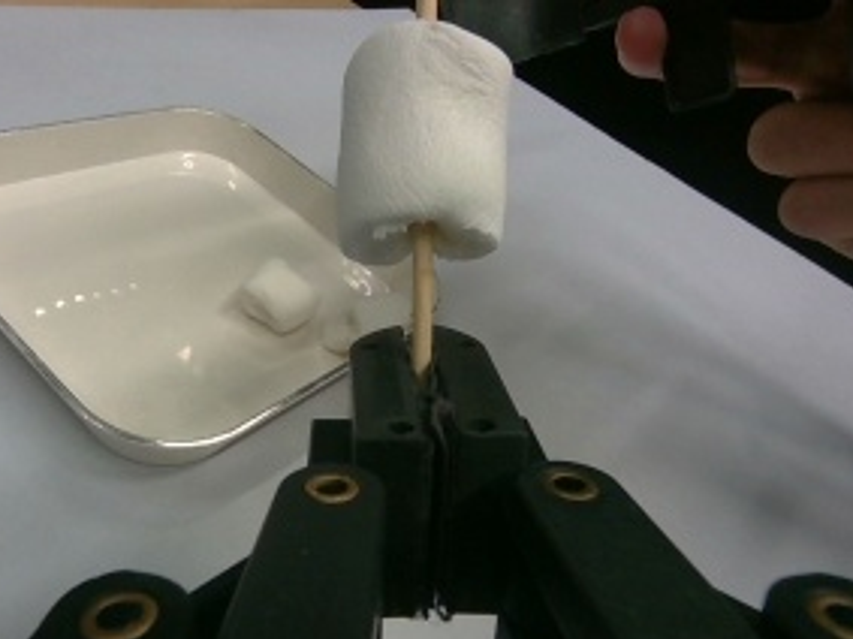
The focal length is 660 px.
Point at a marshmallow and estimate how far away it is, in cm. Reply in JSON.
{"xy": [426, 73], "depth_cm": 10.9}
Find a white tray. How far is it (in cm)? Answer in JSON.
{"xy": [103, 221], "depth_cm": 24.6}
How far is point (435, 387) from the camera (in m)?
0.097
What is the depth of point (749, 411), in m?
0.297
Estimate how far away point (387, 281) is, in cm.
27.4
